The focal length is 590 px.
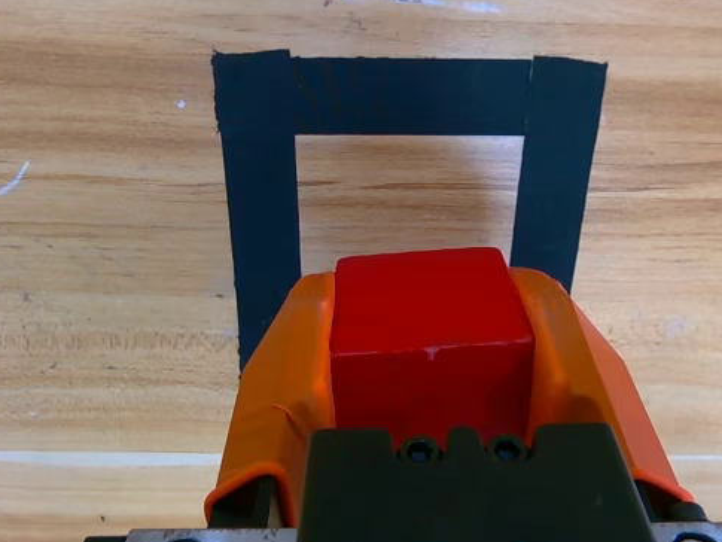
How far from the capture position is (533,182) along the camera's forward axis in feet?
0.532

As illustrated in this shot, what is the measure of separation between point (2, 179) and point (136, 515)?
0.126m

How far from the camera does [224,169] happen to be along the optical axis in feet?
0.534

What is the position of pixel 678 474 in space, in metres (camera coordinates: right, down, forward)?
(0.113, 0.073, 0.204)

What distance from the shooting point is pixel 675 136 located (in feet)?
0.511

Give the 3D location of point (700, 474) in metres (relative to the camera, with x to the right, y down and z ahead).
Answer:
(0.122, 0.073, 0.204)

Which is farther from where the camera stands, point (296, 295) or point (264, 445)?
point (296, 295)

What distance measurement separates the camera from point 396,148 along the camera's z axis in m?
0.159

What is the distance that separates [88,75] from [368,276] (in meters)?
0.092

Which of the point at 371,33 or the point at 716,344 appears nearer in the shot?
the point at 371,33

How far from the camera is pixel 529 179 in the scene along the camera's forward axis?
0.162 metres

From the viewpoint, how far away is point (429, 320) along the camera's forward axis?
0.115 metres

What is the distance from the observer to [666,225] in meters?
0.166

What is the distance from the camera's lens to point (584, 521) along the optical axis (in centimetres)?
6.5

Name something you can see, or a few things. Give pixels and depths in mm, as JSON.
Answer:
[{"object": "black tape rectangle", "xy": [256, 182], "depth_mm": 164}, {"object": "cube", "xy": [429, 341], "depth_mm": 110}]

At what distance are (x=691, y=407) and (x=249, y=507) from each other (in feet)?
0.546

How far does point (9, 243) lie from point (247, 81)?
0.086 m

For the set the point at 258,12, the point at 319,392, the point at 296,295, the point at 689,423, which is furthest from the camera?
the point at 689,423
